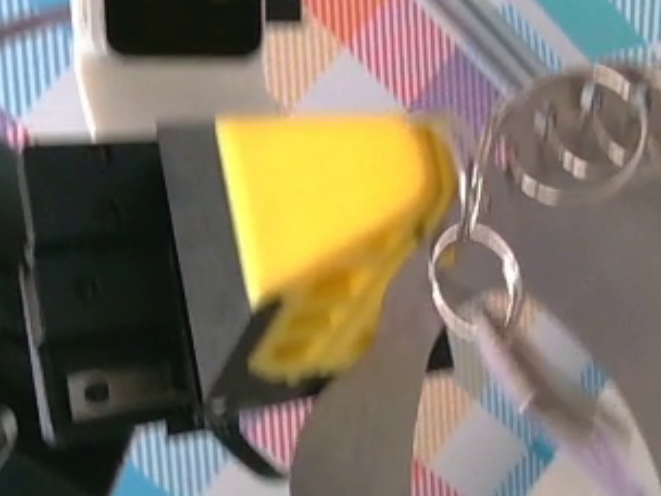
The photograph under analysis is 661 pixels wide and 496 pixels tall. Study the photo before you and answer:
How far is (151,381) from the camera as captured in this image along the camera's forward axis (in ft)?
0.633

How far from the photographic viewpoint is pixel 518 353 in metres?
0.134

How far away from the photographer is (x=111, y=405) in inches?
7.46

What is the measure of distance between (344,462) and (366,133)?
0.054 meters

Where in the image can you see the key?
(568, 397)

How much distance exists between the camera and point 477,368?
0.904m

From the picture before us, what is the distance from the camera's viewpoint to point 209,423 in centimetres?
18.0

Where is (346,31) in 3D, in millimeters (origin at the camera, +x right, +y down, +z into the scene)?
(16, -212, 839)

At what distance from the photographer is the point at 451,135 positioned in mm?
140

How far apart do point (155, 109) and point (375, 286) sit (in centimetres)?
8.8

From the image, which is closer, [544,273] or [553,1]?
[544,273]

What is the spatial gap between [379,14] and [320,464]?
0.759m

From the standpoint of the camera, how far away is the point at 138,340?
193 mm

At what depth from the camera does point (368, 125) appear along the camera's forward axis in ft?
0.469

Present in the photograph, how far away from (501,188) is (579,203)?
0.043ft

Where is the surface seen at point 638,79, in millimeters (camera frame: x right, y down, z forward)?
(50, -28, 139)

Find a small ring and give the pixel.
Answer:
(479, 273)

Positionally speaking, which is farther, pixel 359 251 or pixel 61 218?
pixel 61 218

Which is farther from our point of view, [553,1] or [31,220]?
[553,1]
